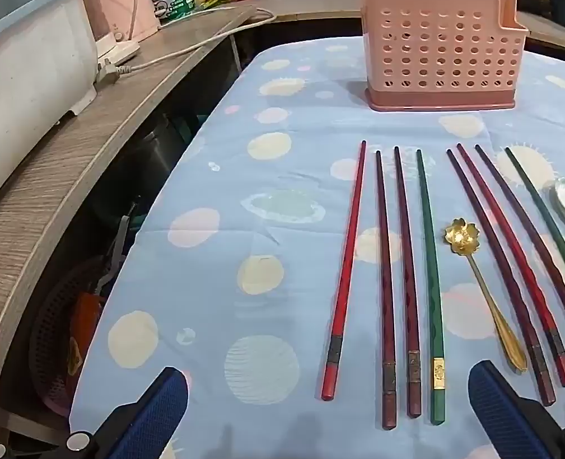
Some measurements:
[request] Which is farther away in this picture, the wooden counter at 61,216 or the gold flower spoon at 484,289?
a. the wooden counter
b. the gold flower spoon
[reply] a.
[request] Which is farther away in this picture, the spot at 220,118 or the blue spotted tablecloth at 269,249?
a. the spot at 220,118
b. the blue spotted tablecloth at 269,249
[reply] a.
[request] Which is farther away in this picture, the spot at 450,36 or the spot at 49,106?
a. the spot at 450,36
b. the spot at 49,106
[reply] b.
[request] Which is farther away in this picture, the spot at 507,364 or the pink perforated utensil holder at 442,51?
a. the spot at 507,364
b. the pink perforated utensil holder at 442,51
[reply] b.
